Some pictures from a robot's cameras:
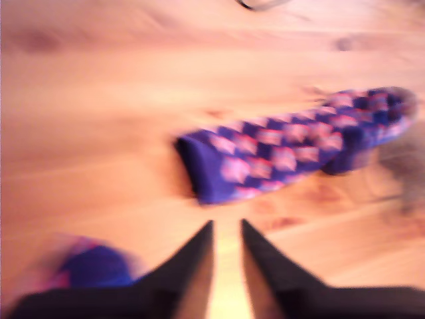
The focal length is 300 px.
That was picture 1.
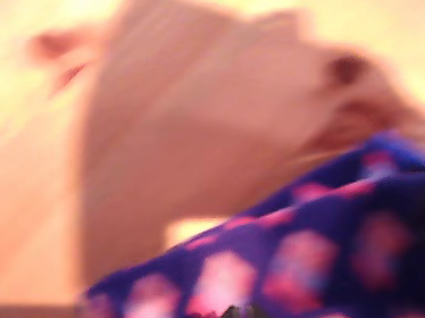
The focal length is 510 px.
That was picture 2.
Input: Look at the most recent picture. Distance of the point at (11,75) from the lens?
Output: About 23.2 cm
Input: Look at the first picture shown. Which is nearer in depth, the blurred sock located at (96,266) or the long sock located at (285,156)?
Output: The blurred sock
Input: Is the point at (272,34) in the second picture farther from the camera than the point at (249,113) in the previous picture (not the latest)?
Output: No
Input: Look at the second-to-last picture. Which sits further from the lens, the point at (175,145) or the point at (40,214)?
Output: The point at (175,145)
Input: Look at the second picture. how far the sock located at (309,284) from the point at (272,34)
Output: About 12.5 cm
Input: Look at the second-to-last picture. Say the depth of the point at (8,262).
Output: About 19.4 cm
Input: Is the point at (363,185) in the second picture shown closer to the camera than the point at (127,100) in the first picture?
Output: Yes
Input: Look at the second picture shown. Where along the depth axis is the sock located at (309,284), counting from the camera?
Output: About 15.8 cm
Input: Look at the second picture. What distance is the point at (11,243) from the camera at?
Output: About 21.4 cm
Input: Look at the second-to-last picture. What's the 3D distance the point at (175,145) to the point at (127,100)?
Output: About 6.8 cm
